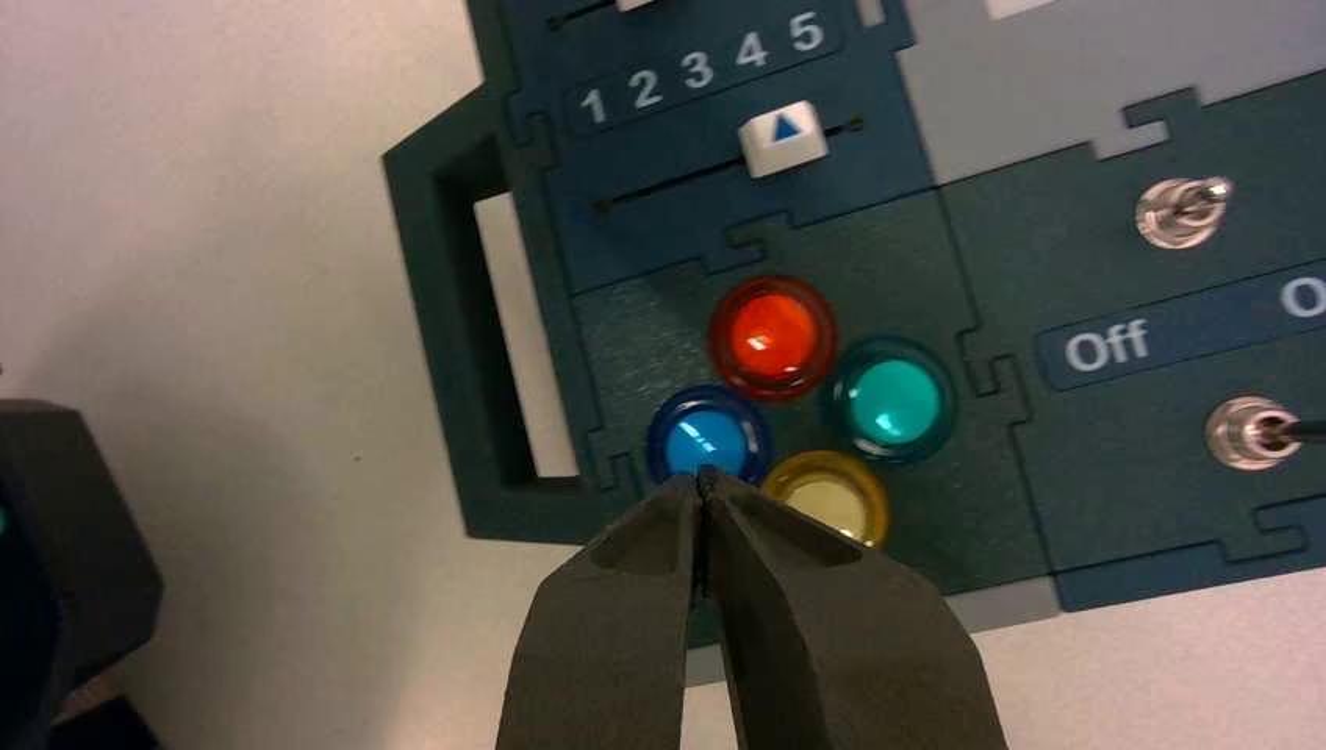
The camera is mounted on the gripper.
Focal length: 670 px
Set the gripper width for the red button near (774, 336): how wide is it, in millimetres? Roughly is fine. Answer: 32 mm
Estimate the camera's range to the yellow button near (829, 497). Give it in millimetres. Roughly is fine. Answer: 160 mm
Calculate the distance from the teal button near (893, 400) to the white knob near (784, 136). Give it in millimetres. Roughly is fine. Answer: 68 mm
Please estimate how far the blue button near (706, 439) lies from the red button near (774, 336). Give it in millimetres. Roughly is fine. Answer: 30 mm
